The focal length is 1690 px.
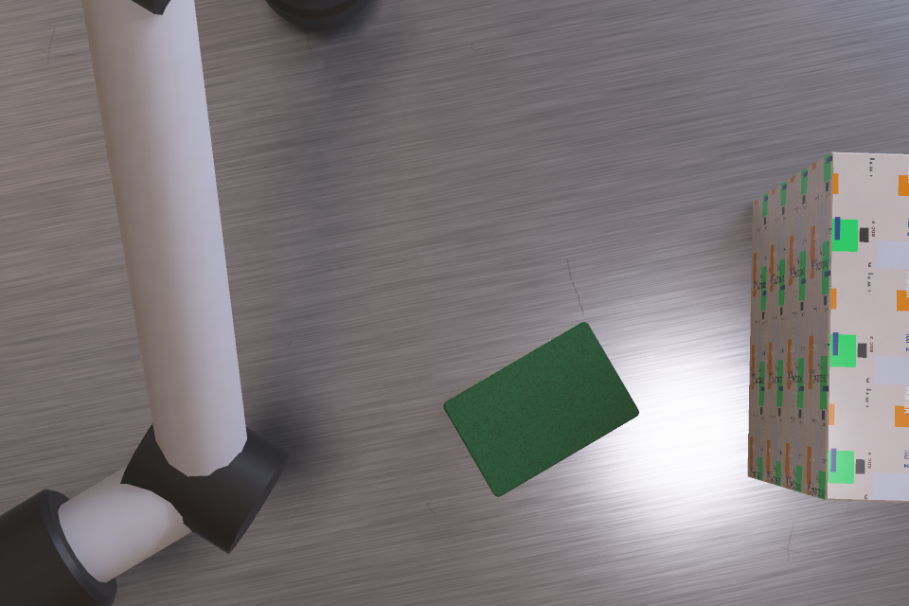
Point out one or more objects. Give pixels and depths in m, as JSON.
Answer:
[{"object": "sponge", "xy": [541, 409], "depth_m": 0.959}]

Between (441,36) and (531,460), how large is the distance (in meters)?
0.26

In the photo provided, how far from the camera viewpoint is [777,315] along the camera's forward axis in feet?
3.00

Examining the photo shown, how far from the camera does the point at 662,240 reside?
1.00 metres

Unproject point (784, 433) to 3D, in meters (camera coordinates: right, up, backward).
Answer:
(0.173, -0.068, -0.885)

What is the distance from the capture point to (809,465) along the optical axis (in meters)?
0.82

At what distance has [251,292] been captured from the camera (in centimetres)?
100.1

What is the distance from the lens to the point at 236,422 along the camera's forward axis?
0.79 metres

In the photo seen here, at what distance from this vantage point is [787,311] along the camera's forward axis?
34.91 inches

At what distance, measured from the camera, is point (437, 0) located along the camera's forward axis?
3.312 feet

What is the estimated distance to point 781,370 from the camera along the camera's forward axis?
0.90m

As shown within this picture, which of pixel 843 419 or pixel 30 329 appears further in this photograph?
pixel 30 329

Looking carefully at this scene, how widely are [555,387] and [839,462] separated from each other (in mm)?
216

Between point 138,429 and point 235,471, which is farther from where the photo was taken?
point 138,429

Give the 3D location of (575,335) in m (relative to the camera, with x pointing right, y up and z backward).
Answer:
(0.069, -0.019, -0.961)

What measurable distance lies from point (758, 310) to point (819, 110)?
13.1cm
